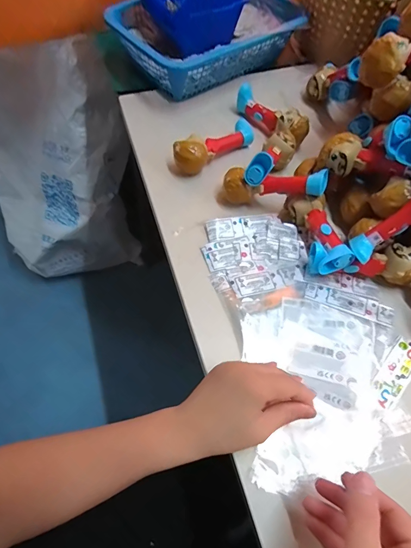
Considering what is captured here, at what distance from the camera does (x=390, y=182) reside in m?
0.430

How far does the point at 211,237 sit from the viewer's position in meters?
0.453

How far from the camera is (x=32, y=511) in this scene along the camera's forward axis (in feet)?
0.898

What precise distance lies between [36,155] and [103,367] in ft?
2.428

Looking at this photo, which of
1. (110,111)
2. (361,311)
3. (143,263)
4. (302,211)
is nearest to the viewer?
(361,311)

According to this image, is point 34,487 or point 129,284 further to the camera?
point 129,284

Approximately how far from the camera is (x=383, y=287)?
0.437m

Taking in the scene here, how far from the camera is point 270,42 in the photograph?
628 millimetres

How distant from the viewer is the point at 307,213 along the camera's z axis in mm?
449

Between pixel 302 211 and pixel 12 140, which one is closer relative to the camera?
pixel 302 211

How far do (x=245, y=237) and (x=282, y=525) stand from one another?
31.9 centimetres

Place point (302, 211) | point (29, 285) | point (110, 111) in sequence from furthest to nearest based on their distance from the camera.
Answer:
point (29, 285) > point (110, 111) > point (302, 211)

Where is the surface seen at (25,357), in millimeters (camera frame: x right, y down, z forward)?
(-892, 417, 1534)

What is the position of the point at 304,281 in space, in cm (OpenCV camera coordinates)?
(11.7, 1.4, 42.8)

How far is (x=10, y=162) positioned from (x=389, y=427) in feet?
3.666

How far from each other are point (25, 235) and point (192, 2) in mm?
891

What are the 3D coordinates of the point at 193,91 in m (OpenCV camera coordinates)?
(-0.026, -0.284, 0.597)

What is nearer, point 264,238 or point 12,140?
point 264,238

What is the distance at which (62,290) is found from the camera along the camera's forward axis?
4.507 feet

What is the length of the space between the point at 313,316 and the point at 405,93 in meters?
0.273

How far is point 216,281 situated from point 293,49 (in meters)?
0.530

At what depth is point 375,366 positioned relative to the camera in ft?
1.229

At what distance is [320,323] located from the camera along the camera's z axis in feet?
1.300
